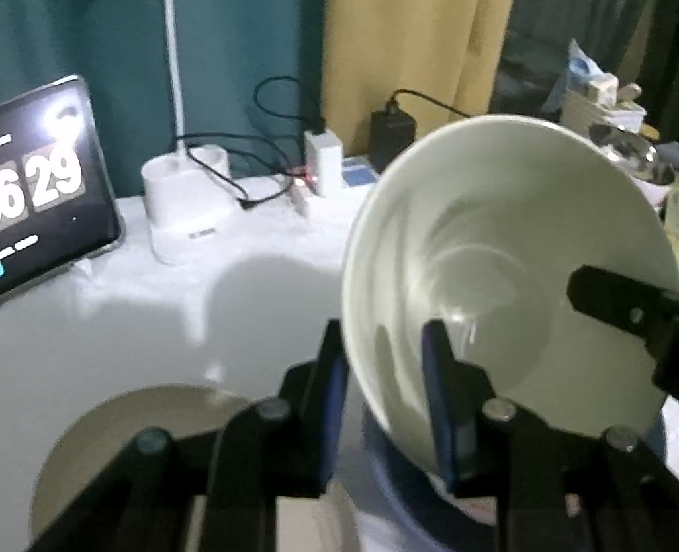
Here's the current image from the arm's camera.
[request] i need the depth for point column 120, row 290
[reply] It's 34.4 cm away.
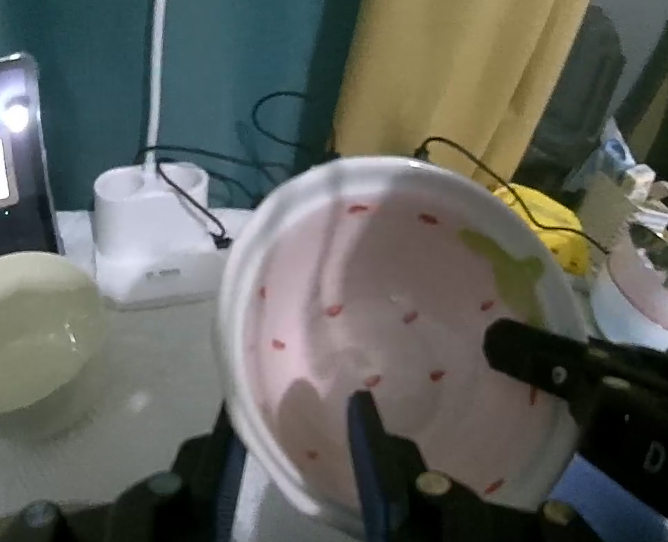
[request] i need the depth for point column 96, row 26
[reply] It's 24.1 cm away.
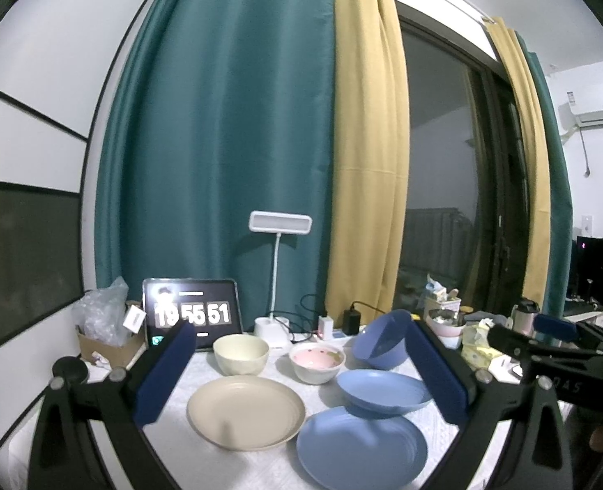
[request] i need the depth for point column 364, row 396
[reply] It's 42.3 cm away.
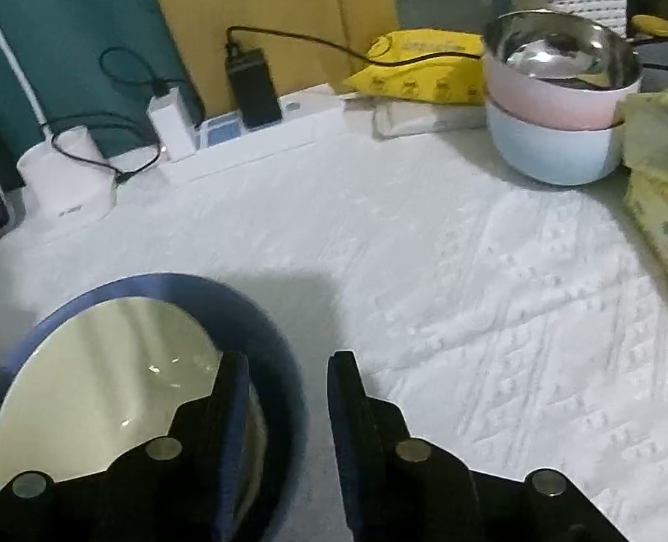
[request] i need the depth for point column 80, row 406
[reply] It's 18.5 cm away.
